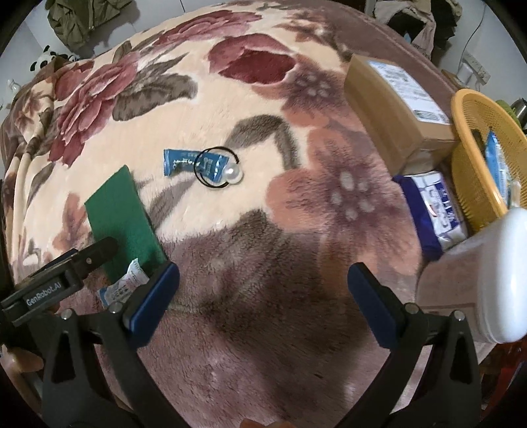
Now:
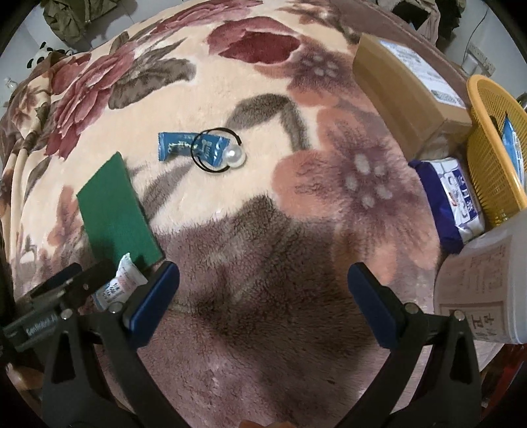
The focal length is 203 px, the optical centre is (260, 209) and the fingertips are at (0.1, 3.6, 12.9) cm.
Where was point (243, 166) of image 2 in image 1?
[240, 182]
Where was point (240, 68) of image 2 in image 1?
[239, 88]
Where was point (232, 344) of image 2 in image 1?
[229, 340]
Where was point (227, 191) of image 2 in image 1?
[226, 205]
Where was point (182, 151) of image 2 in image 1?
[185, 167]
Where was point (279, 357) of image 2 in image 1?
[272, 352]
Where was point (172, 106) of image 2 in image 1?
[175, 123]
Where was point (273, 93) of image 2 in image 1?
[268, 114]
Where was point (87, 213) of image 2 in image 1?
[96, 221]
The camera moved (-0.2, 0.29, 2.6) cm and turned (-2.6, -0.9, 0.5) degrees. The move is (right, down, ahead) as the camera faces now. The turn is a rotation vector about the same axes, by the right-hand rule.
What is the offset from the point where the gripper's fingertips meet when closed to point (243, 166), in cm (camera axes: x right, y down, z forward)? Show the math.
In image 1: (240, 182)
Lens distortion: small
Without the rotation = (240, 182) rotated by (2.6, 0.9, -0.5) degrees = (243, 173)
Parallax in y = 173 - 166 = 7 px, too small to triangulate
Depth: about 20.2 cm
Right of the camera = (x - centre x) * depth / focal length = (243 - 260) * 20.2 / 203 = -1.7 cm
Down from the camera = (y - centre y) * depth / focal length = (166 - 209) * 20.2 / 203 = -4.3 cm
Offset = (right, down, depth) - fingertips = (-1.7, -4.3, 20.2) - (0.1, 3.6, 12.9) = (-1.8, -7.9, 7.3) cm
If I closed now, would that point be between the fingertips? no
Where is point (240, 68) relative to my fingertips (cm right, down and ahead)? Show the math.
In image 1: (239, 88)
Lens distortion: too large to triangulate
Depth: about 24.1 cm
Right of the camera: about -2.9 cm
Down from the camera: about -20.5 cm
Offset = (right, down, depth) - fingertips = (-2.9, -20.5, 24.1) - (0.1, 3.6, 12.9) = (-3.0, -24.1, 11.2) cm
If I closed now, would that point be between the fingertips? no
